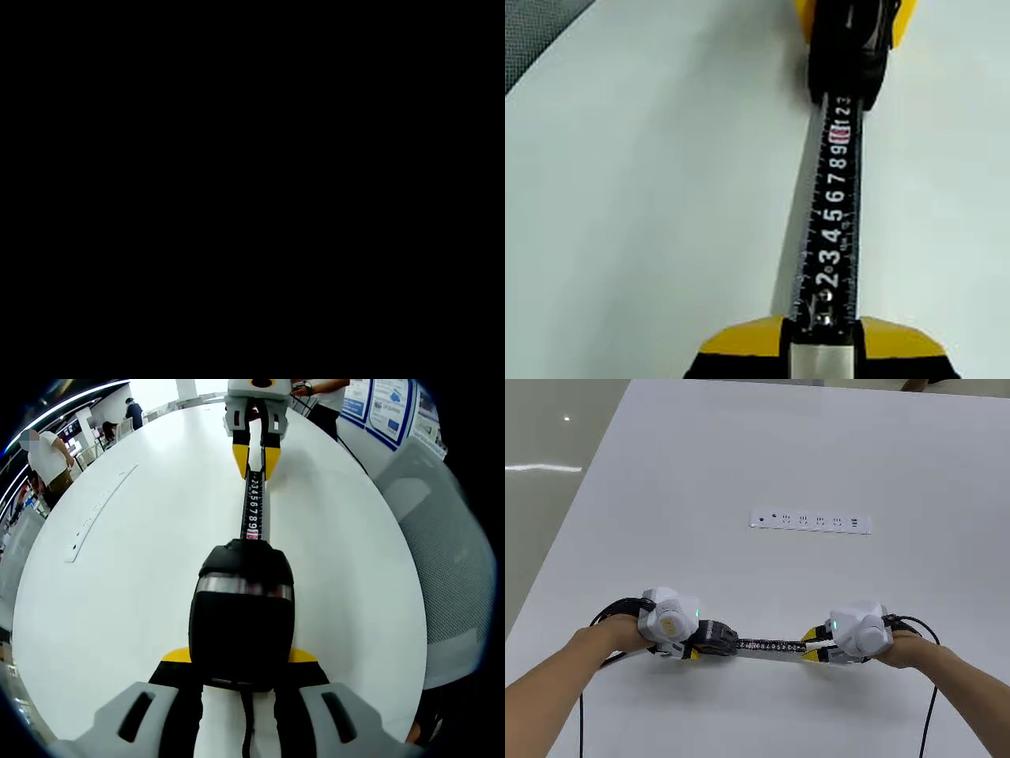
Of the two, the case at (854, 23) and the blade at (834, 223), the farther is the case.
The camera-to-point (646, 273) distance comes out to 0.167 meters.
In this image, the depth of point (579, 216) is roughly 0.187 meters.
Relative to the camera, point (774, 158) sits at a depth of 0.202 meters.
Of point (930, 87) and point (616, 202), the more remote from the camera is point (930, 87).
